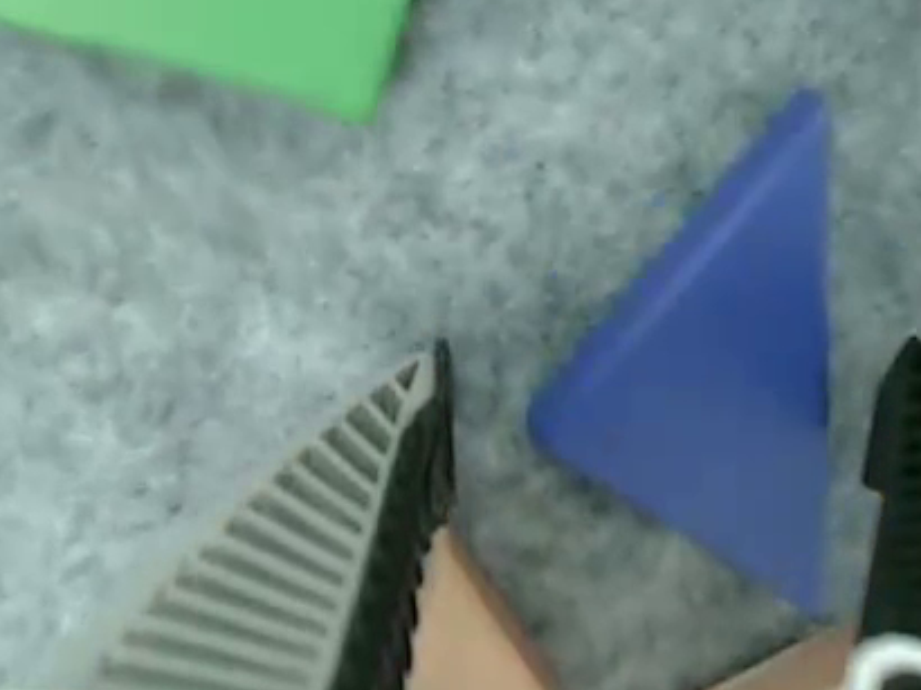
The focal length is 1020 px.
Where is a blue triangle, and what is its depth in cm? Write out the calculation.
Pixel: (688, 403)
Endpoints: (576, 350), (827, 350)
Size in pixels = 827 − 576 = 251 px
Physical size ≈ 3.1 cm
Depth = focal length × physical size / size in pixels = 1020 × 3.1 / 251 = 12.6 cm
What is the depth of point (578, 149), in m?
0.113
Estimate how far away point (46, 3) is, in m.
0.095
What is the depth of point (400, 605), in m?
0.095
